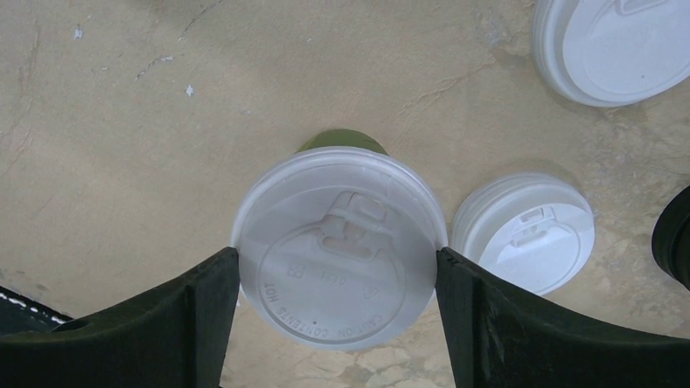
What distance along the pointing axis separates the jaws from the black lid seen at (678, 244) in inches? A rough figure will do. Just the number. 2
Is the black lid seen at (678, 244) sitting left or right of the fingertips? right
